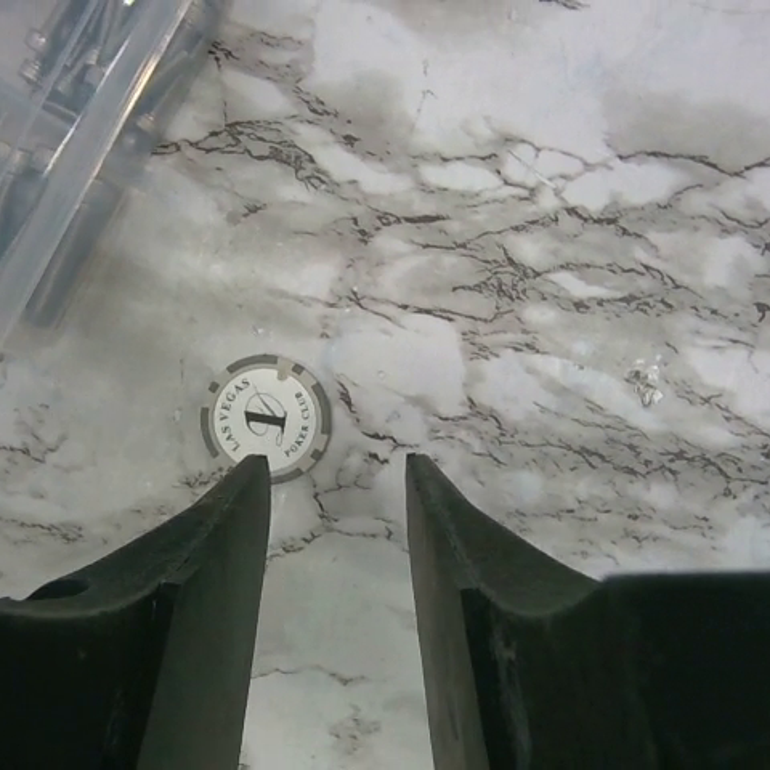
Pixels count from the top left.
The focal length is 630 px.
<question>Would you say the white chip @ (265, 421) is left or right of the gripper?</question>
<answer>Left.</answer>
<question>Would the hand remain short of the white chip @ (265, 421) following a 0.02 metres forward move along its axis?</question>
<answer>Yep.</answer>
